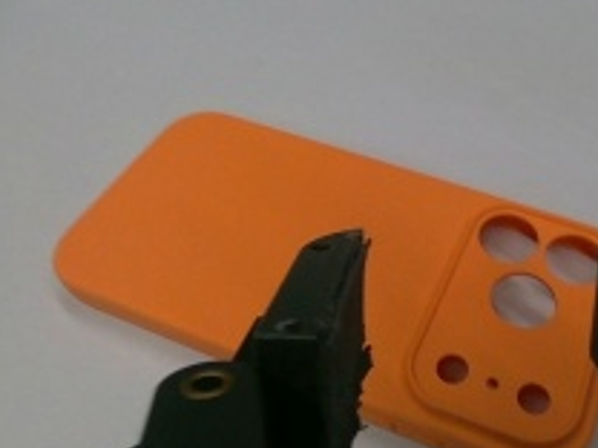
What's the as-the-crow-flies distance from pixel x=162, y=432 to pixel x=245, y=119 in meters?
Roughly 0.160 meters.

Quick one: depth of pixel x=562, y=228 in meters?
Roughly 0.168 meters.

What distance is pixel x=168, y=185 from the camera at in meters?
Roughly 0.201 meters.

